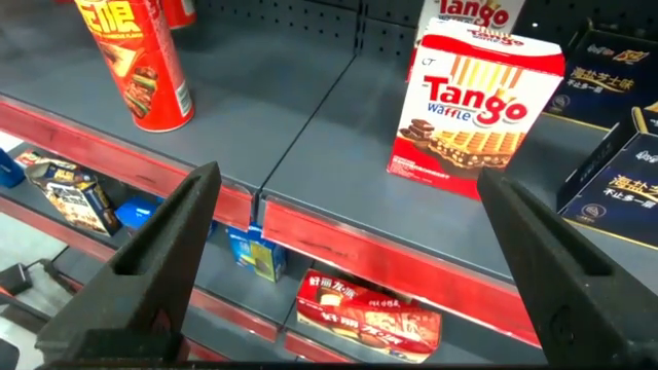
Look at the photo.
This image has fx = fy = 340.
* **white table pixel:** no white table visible
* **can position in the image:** [139, 62]
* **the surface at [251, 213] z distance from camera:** 33.4cm
